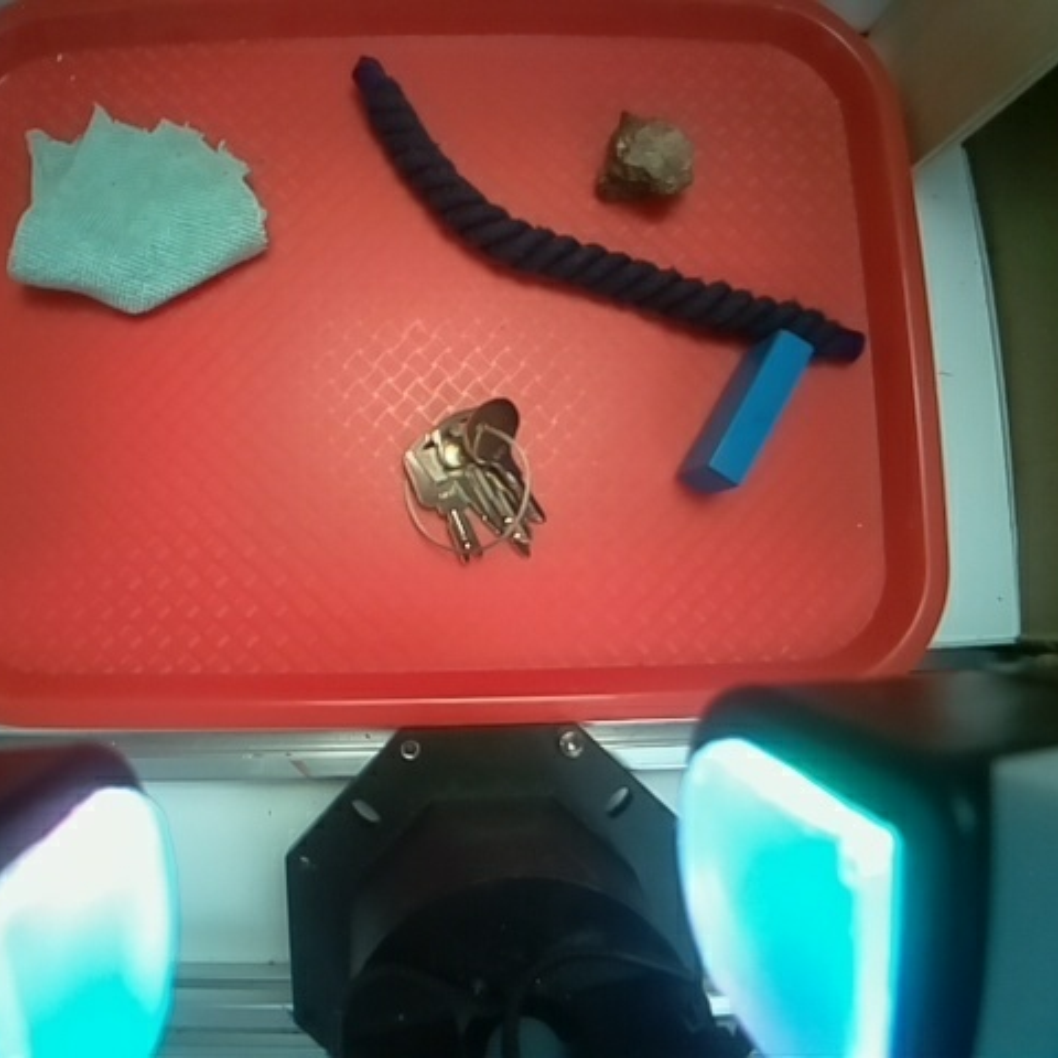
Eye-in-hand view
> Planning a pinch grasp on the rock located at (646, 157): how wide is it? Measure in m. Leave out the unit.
0.033
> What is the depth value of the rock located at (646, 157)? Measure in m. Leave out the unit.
0.268
